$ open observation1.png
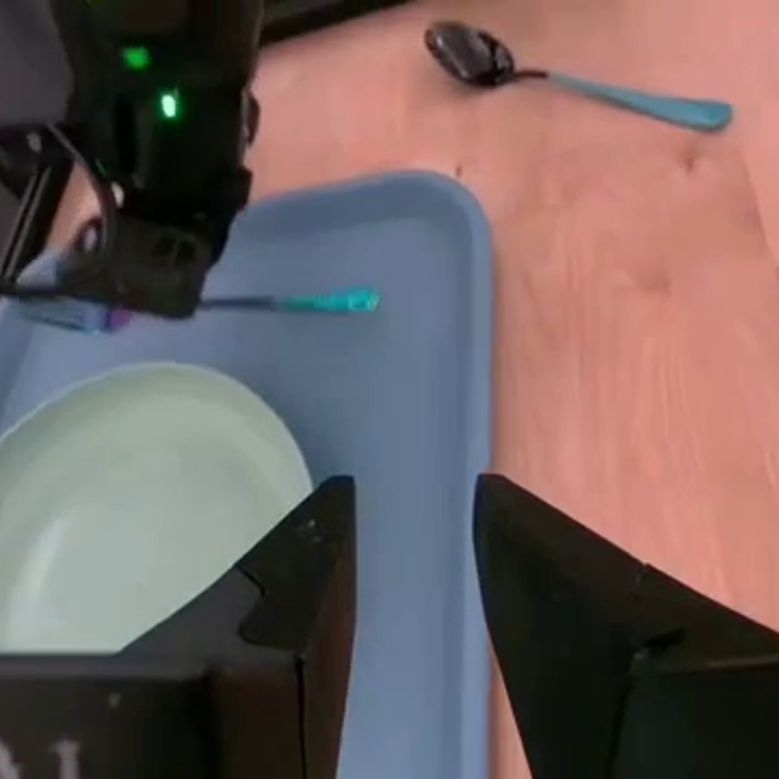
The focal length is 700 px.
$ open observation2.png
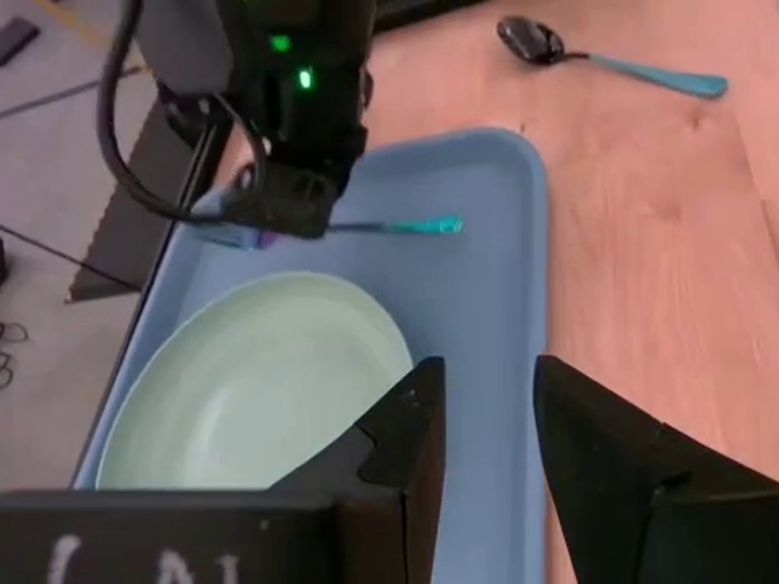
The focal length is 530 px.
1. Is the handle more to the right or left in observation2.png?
right
